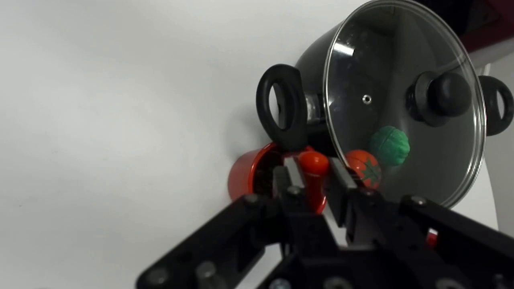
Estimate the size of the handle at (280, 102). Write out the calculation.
Real size ≈ 7.6 cm
Opposite edges: (280, 64), (282, 148)
Size in pixels = sqrt((282 - 280)^2 + (148 - 64)^2) = 84 px
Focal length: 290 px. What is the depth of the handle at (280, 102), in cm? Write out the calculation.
Depth = focal length * real size / size in pixels = 290 * 7.6 / 84 = 26.2 cm
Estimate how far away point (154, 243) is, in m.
0.31
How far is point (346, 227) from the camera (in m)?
0.14
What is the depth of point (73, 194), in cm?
28.8
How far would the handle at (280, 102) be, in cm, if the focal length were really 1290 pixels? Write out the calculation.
Depth = focal length * real size / size in pixels = 1290 * 7.6 / 84 = 116.7 cm
